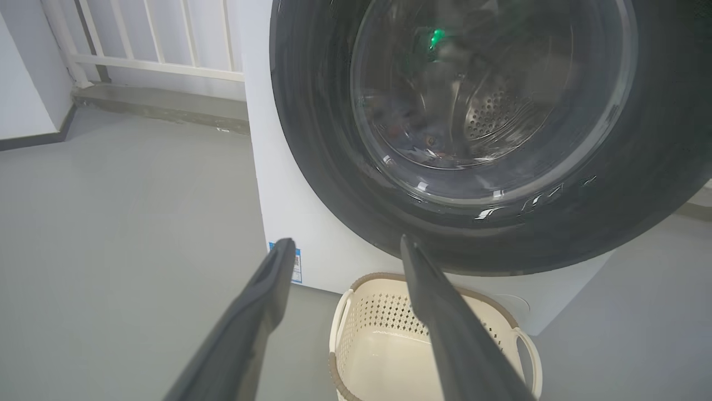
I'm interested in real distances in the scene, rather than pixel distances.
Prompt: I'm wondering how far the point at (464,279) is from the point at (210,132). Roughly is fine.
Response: Around 1.3 m.

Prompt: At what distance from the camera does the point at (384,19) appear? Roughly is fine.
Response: Approximately 0.3 m.

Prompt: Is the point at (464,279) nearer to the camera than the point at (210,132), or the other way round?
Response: I'd say the point at (464,279).

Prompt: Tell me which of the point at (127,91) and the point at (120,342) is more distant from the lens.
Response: The point at (127,91) is deeper.

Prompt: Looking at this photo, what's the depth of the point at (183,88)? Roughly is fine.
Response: 1.4 m or so.

